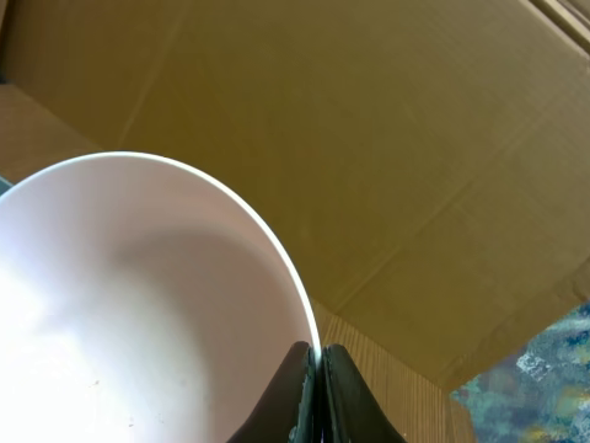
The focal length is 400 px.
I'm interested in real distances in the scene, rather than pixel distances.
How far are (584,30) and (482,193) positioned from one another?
18.2 cm

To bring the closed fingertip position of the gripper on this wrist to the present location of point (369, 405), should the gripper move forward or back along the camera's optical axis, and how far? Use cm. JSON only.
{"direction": "back", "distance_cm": 3.1}

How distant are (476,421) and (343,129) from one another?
46.2 centimetres

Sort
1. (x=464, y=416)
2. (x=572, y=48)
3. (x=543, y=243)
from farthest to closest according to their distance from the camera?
1. (x=464, y=416)
2. (x=543, y=243)
3. (x=572, y=48)

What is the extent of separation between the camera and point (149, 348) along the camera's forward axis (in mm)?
151

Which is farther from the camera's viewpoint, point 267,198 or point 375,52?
point 267,198

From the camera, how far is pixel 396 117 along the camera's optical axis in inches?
17.11

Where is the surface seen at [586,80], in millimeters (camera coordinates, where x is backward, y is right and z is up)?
(-373, 288, 139)

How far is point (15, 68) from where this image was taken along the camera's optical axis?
1.776ft

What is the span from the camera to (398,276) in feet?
1.66

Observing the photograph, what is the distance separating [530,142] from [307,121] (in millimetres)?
243

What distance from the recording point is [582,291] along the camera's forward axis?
0.45m

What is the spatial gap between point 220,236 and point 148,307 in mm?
42

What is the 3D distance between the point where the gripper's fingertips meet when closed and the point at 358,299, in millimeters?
450

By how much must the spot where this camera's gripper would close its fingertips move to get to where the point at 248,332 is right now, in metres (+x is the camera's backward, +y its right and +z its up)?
(-0.046, -0.021, -0.004)

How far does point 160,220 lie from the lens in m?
0.14

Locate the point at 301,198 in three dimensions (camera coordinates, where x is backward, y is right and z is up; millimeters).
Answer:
(-501, 9, 29)

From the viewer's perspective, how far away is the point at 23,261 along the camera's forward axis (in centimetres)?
13.8

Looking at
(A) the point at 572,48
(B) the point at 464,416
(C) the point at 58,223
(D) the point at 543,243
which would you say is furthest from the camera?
(B) the point at 464,416

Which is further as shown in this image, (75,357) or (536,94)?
(536,94)

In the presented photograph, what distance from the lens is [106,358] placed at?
14.8 centimetres

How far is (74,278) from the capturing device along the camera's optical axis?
148mm

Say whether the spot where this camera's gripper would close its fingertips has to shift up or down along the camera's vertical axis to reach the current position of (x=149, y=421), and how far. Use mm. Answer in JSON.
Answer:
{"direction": "down", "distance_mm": 35}

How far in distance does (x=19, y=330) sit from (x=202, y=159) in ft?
1.31

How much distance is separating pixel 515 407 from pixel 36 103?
77.9cm

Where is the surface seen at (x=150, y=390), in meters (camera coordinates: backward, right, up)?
(-0.146, -0.052, -0.061)

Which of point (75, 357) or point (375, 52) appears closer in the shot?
point (75, 357)
